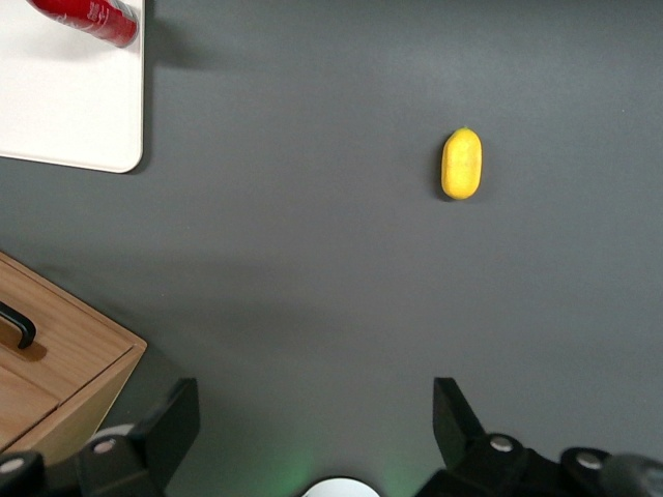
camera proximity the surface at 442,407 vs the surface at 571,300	The surface at 442,407.
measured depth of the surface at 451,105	50.7 cm.
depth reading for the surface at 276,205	54.6 cm.
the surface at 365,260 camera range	56.0 cm.
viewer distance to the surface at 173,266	57.4 cm.
